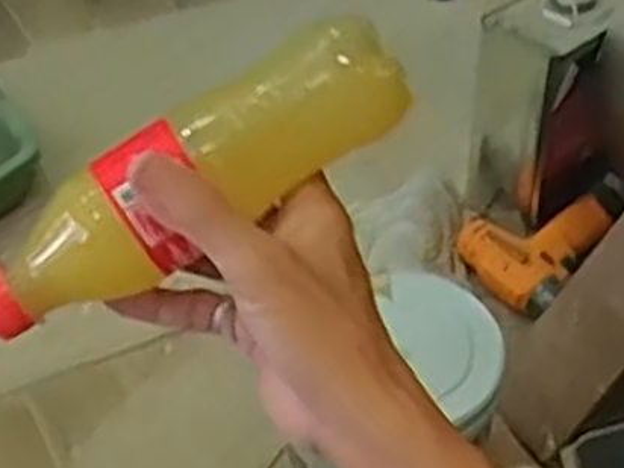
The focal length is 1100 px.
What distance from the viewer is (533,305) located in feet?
3.631

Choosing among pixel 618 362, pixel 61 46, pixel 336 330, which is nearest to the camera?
pixel 336 330

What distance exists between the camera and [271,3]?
1559mm

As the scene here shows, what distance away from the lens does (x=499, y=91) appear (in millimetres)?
1133

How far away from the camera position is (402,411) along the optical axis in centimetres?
40.1

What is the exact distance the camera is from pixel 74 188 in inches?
17.79

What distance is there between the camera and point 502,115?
114.6 centimetres

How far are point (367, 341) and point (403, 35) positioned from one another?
3.934 ft

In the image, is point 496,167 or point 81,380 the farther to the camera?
point 496,167

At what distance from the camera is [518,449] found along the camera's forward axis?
0.990m

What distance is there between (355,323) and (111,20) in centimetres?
121.5

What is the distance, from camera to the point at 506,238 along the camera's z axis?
114.8cm

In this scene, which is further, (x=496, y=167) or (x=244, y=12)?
(x=244, y=12)

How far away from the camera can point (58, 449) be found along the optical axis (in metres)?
0.996

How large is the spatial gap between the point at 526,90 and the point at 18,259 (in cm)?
75.1

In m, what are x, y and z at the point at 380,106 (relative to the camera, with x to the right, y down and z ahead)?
(0.028, -0.051, 0.441)

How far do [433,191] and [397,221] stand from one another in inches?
2.04

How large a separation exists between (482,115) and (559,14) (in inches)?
5.79

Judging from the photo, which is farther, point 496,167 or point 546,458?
point 496,167

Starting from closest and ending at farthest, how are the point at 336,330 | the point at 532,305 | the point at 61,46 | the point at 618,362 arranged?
the point at 336,330, the point at 618,362, the point at 532,305, the point at 61,46

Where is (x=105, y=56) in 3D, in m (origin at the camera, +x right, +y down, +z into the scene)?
(-0.276, -0.238, 1.520)

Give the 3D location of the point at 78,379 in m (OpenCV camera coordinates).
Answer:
(-0.217, 0.136, 1.053)

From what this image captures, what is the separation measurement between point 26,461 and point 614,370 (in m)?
0.525
